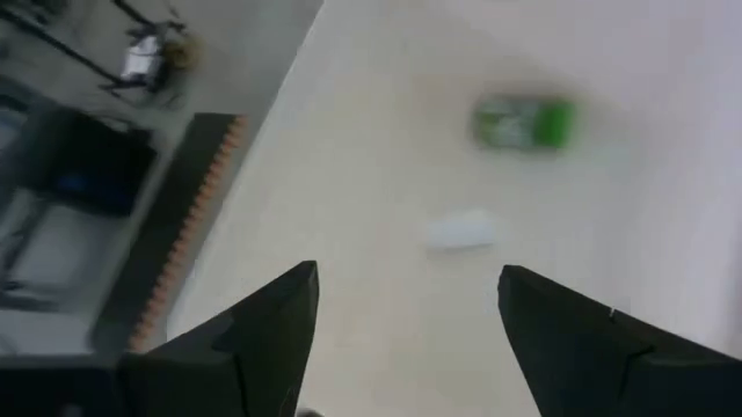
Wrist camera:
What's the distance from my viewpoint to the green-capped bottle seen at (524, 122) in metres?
Approximately 0.406 m.
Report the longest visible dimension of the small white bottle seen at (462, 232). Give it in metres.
Approximately 0.083 m.
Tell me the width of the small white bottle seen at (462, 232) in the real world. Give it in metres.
Approximately 0.048 m.
